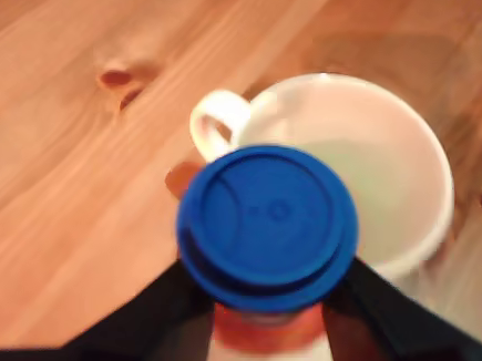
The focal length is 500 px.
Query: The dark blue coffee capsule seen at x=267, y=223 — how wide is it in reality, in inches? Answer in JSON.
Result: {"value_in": 1.4}
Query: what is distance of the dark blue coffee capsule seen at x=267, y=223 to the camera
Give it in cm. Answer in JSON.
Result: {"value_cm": 9.1}
